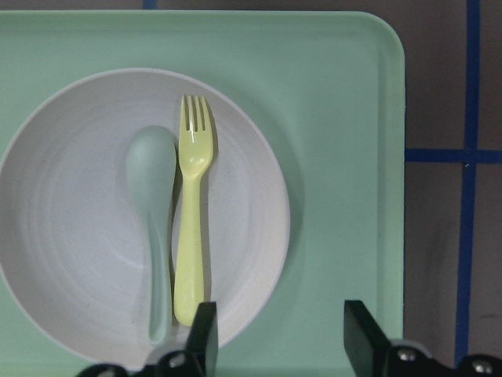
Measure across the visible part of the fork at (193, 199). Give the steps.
Actual size ≈ 15.9 cm
Endpoints: (189, 325), (197, 96)
Size in pixels = √((197 − 189)² + (325 − 96)²) = 229 px
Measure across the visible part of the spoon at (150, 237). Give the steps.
Actual size ≈ 15.4 cm
Endpoints: (150, 126), (150, 342)
Size in pixels = 342 − 126 = 216 px
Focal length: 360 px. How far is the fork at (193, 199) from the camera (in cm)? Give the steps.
Depth = focal length × actual size / size in pixels = 360 × 15.9 / 229 = 25.0 cm
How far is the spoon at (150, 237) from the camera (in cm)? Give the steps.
Depth = focal length × actual size / size in pixels = 360 × 15.4 / 216 = 25.7 cm
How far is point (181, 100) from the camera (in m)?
0.26
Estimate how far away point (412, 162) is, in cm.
26.8
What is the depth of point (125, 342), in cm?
25.8
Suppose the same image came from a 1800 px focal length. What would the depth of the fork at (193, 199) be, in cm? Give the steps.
Depth = focal length × actual size / size in pixels = 1800 × 15.9 / 229 = 125.0 cm
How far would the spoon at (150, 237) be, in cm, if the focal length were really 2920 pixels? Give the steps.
Depth = focal length × actual size / size in pixels = 2920 × 15.4 / 216 = 208.2 cm
